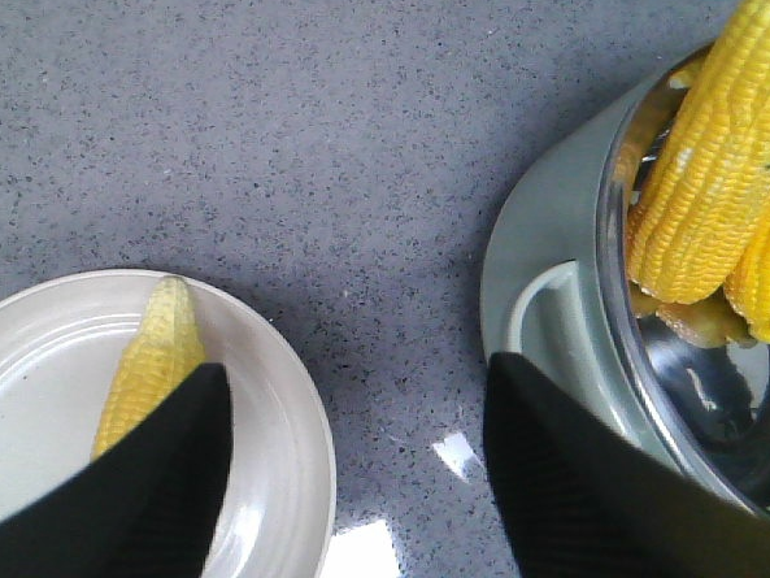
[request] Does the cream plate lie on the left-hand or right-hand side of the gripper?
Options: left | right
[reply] left
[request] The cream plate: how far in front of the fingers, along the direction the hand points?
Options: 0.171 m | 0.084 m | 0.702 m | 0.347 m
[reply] 0.171 m
